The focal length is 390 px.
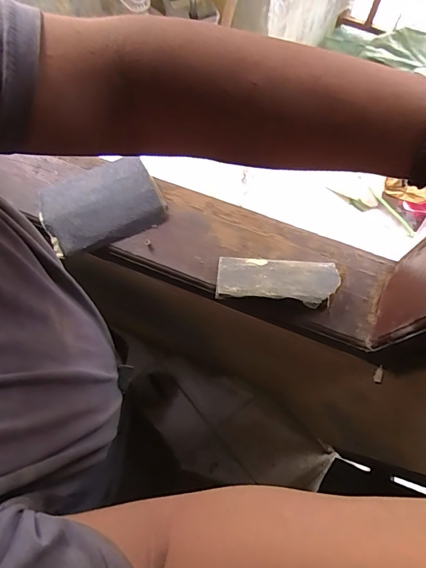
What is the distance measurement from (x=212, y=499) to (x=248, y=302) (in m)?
0.269

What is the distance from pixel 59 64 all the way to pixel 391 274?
0.426m

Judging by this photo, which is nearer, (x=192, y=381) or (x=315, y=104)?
(x=315, y=104)

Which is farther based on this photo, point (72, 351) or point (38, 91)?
point (72, 351)

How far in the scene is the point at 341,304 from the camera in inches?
18.93

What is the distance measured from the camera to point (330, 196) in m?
1.500

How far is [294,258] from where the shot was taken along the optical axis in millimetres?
495

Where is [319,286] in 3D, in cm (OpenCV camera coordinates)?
(12.6, 0.3, 46.5)

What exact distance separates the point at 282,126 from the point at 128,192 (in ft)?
1.146

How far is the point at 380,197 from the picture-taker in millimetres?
1391

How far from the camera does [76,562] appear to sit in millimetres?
182

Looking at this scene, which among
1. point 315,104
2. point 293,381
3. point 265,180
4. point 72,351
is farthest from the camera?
point 265,180

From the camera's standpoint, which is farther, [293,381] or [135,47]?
[293,381]

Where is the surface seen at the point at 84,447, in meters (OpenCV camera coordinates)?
(-0.111, 0.141, 0.339)

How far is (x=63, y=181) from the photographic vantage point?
0.550 m

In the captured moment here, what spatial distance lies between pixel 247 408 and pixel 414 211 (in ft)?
2.885

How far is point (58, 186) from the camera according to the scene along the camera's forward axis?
545mm

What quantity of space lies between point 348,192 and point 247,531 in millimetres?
1411

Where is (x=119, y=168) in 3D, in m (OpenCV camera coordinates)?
(-0.132, -0.162, 0.549)

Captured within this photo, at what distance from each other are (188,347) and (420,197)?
934 millimetres

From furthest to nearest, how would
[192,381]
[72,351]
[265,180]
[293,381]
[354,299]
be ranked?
[265,180] > [192,381] > [293,381] > [354,299] > [72,351]

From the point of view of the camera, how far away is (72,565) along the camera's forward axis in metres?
0.181

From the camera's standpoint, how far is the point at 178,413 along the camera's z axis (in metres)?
1.227
